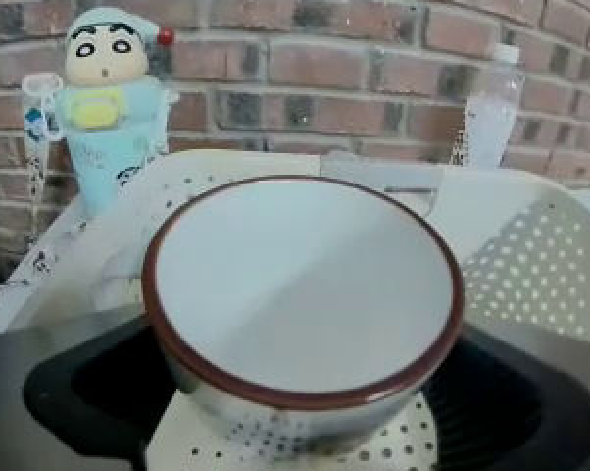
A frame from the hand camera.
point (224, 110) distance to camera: 318 millimetres
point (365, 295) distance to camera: 95 millimetres
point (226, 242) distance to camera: 102 millimetres
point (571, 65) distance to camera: 293 millimetres
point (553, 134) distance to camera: 370 millimetres
